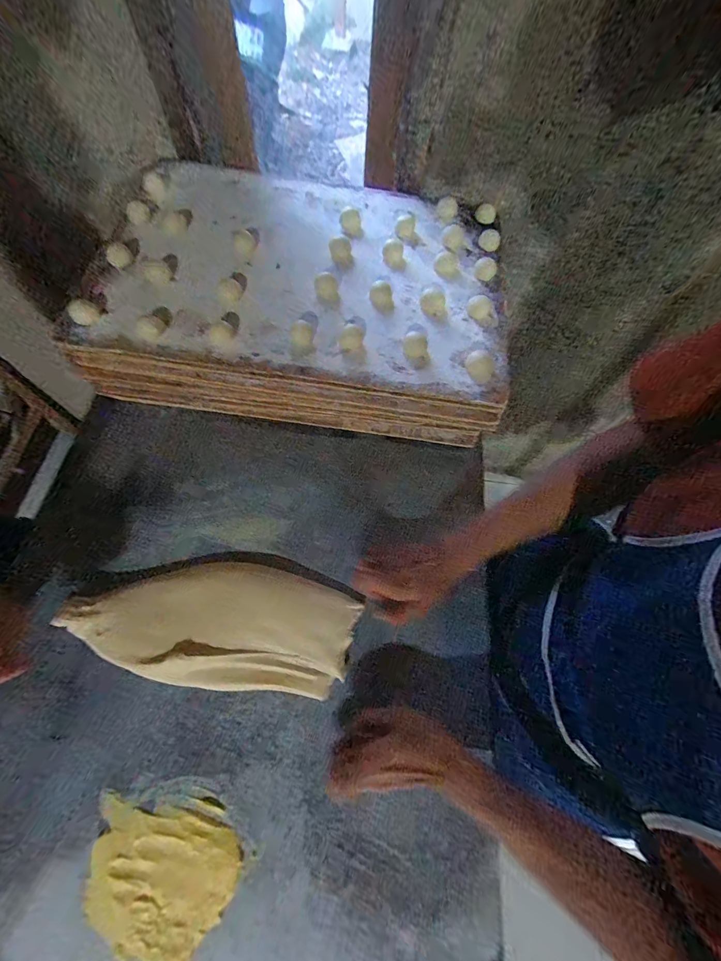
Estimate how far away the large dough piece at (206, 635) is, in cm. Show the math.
Edges: (64, 601), (354, 637)
True size ≈ 35.4 cm
Apparent size = sqrt((354 - 64)^2 + (637 - 601)^2) = 292 px
Focal length ≈ 350 px
Distance from the camera = focal length * true size / apparent size = 350 * 35.4 / 292 = 42.4 cm
